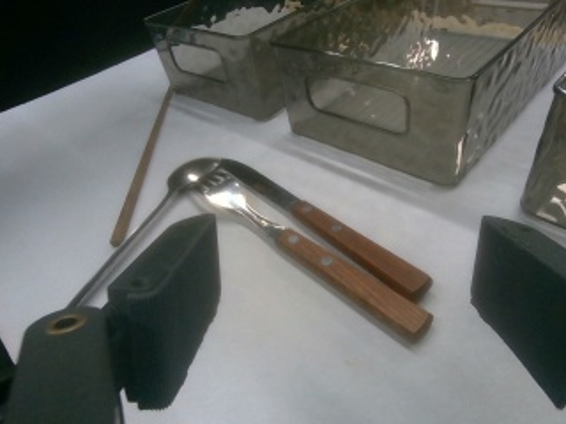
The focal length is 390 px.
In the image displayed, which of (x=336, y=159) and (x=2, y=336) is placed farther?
(x=336, y=159)

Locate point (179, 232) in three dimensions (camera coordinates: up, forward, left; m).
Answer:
(-0.005, 0.091, 0.024)

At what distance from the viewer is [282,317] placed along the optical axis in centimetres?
20.0

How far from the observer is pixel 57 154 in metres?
0.377

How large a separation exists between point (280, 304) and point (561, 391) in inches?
5.88

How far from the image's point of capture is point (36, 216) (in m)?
0.309

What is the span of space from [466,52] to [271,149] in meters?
0.240

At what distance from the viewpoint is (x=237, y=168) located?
0.977ft

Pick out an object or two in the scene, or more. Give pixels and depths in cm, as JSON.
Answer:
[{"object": "fork", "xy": [312, 255], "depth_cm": 21.3}, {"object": "knife", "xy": [335, 232], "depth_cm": 22.2}, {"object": "metal spoon", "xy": [168, 195], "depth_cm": 29.4}]

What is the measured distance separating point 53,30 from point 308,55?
0.681 metres

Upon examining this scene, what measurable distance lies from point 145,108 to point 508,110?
0.344 m

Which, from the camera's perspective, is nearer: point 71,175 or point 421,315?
point 421,315

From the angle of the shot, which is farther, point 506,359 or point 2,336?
point 2,336

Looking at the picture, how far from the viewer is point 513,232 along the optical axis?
84 millimetres

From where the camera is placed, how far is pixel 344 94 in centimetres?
26.4

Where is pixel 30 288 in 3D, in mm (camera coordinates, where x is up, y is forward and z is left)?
(-48, 252, 158)

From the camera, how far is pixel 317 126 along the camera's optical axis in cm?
30.0

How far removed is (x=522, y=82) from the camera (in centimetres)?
26.0
